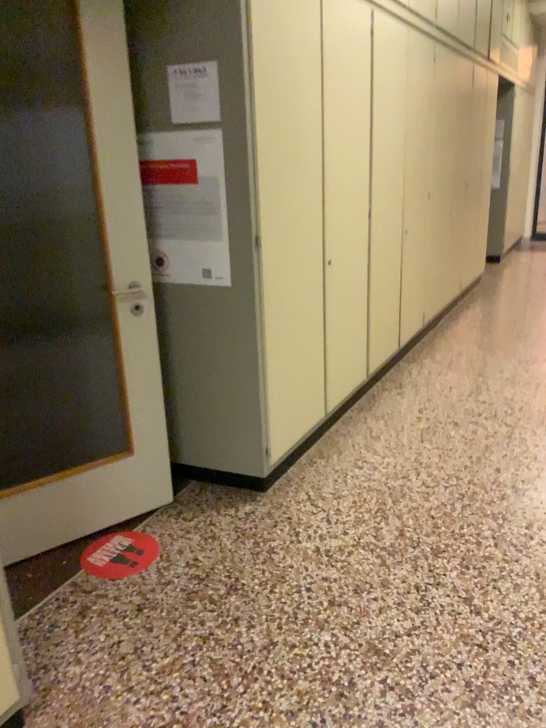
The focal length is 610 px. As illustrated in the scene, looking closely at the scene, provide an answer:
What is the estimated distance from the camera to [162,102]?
2.30 metres

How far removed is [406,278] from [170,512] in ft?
8.09

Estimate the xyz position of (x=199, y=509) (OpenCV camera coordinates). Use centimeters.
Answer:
(-32, 67, 264)

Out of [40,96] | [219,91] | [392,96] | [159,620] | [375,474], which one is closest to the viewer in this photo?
[159,620]

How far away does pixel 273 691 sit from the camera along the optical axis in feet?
5.66

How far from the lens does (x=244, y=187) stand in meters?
2.31

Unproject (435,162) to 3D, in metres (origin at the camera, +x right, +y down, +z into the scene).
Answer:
(1.24, -1.47, 4.62)

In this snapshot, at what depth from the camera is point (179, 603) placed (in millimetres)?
2066

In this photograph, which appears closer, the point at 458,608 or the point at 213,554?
the point at 458,608

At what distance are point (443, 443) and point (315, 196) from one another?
54.9 inches

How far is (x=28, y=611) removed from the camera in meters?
2.05

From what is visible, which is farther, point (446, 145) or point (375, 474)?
point (446, 145)

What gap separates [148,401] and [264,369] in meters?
0.50

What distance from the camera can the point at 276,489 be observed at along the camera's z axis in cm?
275

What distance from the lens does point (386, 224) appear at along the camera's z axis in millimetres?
3764

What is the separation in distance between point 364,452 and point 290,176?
138 cm

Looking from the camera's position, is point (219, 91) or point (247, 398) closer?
point (219, 91)

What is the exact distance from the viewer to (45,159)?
2.52 m

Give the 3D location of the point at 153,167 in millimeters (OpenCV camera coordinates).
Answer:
(-467, -743, 2400)

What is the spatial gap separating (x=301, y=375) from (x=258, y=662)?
4.55 feet

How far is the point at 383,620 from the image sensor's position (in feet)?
6.46

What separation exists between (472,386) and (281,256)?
1820mm

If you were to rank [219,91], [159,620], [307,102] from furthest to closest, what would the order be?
[307,102]
[219,91]
[159,620]
